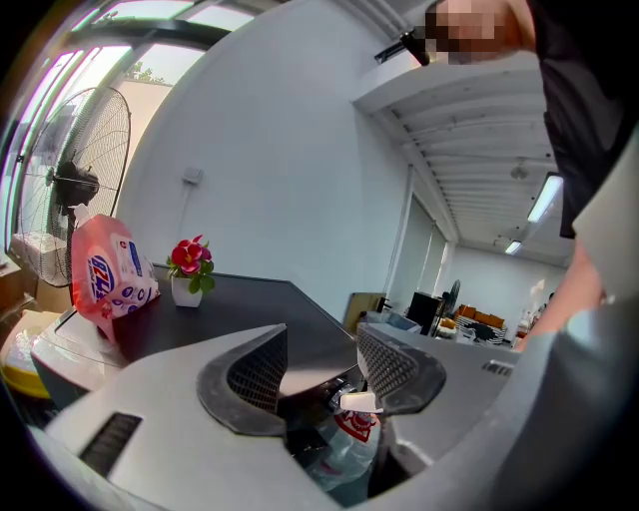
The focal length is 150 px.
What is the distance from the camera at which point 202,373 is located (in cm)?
3.7

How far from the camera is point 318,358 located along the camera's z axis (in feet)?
0.77

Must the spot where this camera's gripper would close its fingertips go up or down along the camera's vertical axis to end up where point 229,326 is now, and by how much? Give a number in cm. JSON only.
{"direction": "down", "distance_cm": 9.3}

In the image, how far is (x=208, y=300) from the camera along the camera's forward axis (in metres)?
0.31

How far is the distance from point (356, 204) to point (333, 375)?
1.23m

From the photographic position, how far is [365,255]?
1.41 metres

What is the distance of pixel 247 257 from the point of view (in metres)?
0.82

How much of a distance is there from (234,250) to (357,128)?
1400mm

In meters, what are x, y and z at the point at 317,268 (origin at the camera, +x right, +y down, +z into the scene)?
(-0.043, 0.117, 1.113)

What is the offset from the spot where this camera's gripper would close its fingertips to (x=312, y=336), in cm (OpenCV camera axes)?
(-3.1, 12.9, 19.2)

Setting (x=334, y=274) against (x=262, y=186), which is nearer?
(x=262, y=186)

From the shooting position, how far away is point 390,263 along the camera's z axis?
1.73 metres

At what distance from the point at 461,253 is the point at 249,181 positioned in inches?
218.15

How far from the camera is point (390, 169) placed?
1449mm

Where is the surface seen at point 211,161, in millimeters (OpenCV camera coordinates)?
(-585, -485, 609)

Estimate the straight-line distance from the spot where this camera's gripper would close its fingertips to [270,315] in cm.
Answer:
29.2

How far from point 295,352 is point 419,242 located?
3027 mm

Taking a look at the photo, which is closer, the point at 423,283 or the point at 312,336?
the point at 312,336

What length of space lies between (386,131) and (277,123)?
4.035ft

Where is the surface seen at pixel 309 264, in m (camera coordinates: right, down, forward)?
(-0.098, 0.084, 1.070)

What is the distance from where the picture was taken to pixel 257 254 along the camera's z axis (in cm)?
85.0

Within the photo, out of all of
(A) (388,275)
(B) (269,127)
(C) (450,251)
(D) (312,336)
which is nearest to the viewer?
(D) (312,336)

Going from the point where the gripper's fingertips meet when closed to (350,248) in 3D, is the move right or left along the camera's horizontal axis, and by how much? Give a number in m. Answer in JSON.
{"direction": "right", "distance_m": 0.235}

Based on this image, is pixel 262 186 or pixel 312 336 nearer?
pixel 312 336

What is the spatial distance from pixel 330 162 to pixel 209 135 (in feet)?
2.64

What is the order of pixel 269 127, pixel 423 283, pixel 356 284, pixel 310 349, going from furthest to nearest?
pixel 423 283
pixel 356 284
pixel 269 127
pixel 310 349

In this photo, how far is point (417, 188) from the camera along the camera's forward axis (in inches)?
82.89
